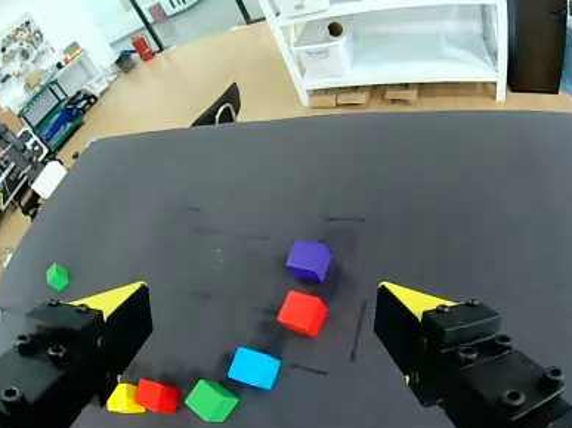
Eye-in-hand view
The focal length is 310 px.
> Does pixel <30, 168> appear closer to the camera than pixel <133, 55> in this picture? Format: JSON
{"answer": true}
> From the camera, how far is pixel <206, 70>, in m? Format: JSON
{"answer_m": 2.73}
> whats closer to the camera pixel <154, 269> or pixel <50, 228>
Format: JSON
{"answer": "pixel <154, 269>"}
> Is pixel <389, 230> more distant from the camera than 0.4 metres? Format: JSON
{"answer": false}
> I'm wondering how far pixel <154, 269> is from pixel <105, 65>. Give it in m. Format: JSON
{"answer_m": 4.75}
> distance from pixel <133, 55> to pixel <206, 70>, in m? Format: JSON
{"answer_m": 1.97}
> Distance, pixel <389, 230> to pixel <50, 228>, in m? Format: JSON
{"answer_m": 0.70}
